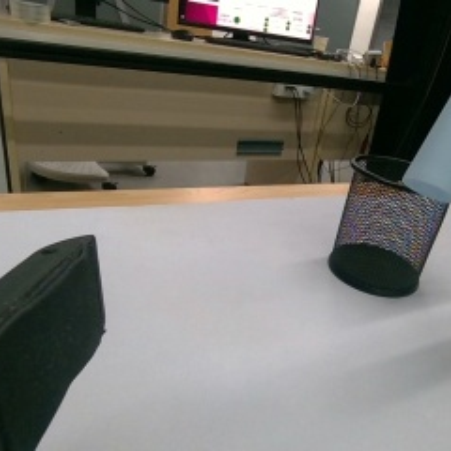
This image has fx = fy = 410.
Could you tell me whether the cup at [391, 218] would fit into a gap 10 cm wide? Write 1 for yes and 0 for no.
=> 1
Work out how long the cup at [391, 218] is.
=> Probably 12 cm.
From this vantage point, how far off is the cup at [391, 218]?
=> It's about 32 cm away.
